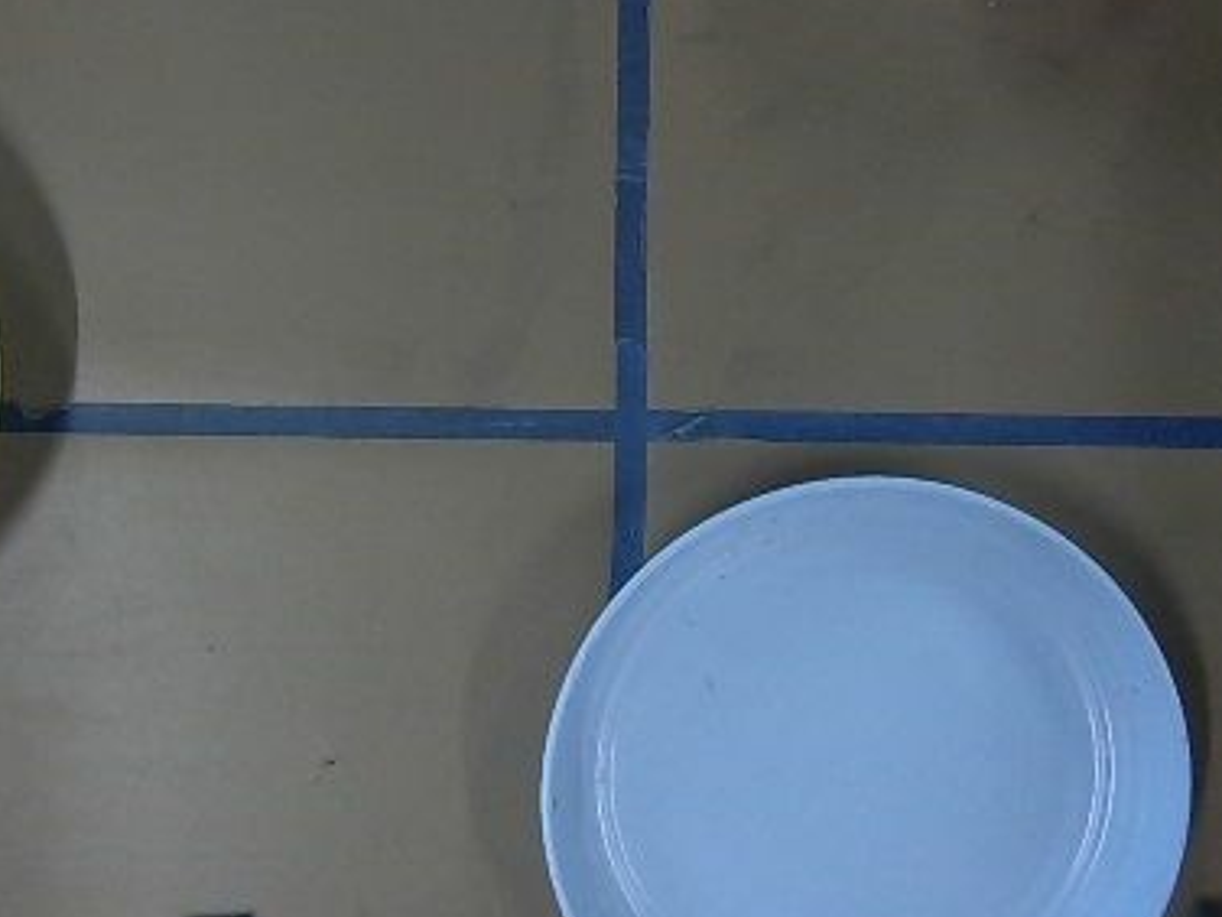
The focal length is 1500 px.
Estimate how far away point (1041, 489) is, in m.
0.483
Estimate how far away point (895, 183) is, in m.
0.474
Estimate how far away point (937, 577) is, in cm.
47.7
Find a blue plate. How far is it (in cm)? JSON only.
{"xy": [872, 772], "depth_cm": 48.6}
